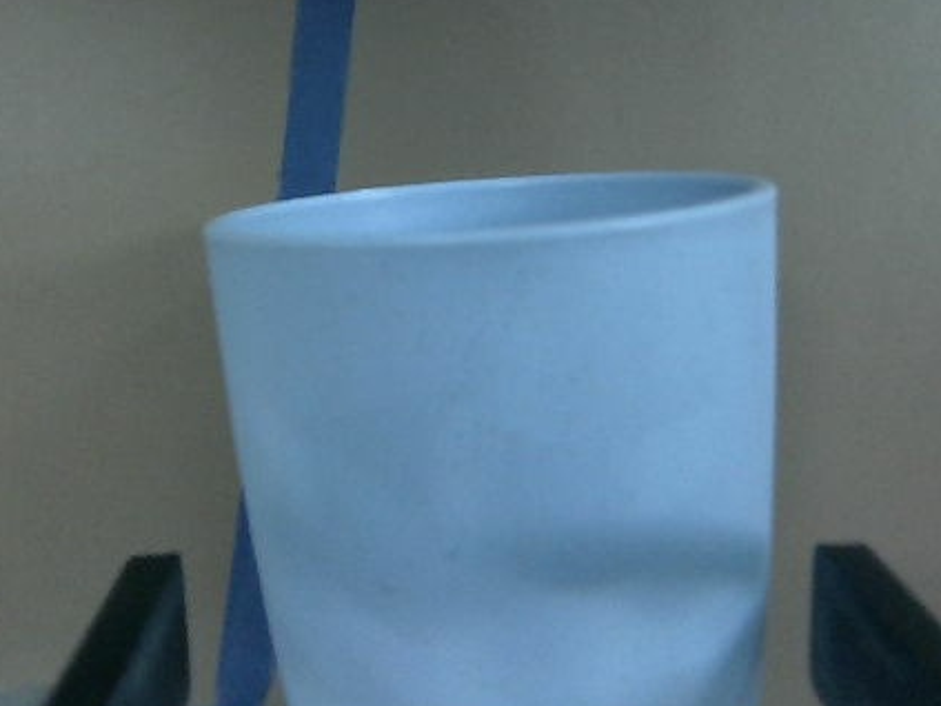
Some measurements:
The cup sits 2 inches from the gripper's fingertips.
